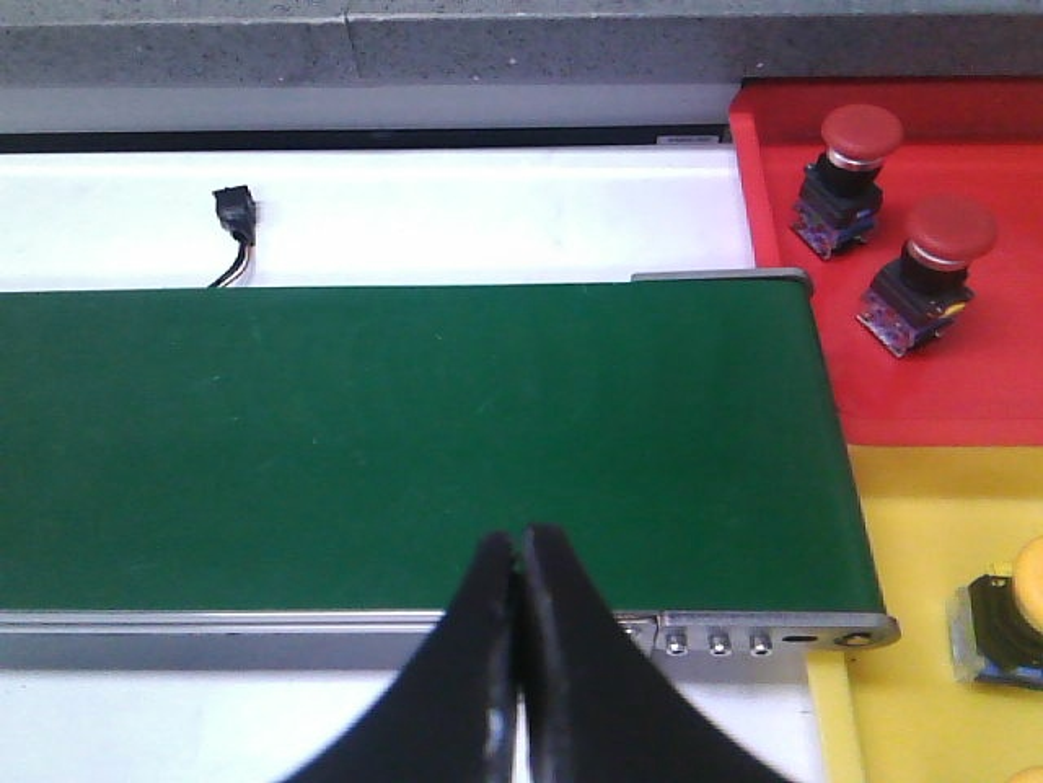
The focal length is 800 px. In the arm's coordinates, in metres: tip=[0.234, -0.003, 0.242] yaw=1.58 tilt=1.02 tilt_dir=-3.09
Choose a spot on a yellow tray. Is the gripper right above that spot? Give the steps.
Yellow tray: pixel (913, 654)
Spot straight below the gripper: below the image
Offset right in the image ≈ 0.135 m
Offset up in the image ≈ 0.061 m
Image right, in the arm's axes = (cos(yaw), sin(yaw)) = (cos(1.58), sin(1.58)) = (-0.009, 1.000)
Image up, in the arm's axes = (-sin(yaw), cos(yaw)) = (-1.000, -0.009)
Move = offset right * image right + offset up * image up = 0.135 * (-0.009, 1.000) + 0.061 * (-1.000, -0.009) = (-0.062, 0.134) m
Goal = tip + move = (0.234, -0.003) + (-0.062, 0.134) = (0.172, 0.131) m
Length of the move = sqrt((-0.062)^2 + 0.134^2) = 0.148 m
Lined up (within 0.02 m)? 0.148 >= 0.02, so no
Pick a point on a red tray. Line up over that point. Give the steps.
Red tray: pixel (978, 393)
Spot straight below the gripper: below the image
Offset right in the image ≈ 0.201 m
Offset up in the image ≈ 0.182 m
Image right, in the arm's axes = (cos(yaw), sin(yaw)) = (cos(1.58), sin(1.58)) = (-0.009, 1.000)
Image up, in the arm's axes = (-sin(yaw), cos(yaw)) = (-1.000, -0.009)
Move = offset right * image right + offset up * image up = 0.201 * (-0.009, 1.000) + 0.182 * (-1.000, -0.009) = (-0.184, 0.199) m
Goal = tip + move = (0.234, -0.003) + (-0.184, 0.199) = (0.050, 0.196) m
Length of the move = sqrt((-0.184)^2 + 0.199^2) = 0.271 m
Lined up before moving (within 0.02 m)? 0.271 >= 0.02, so no
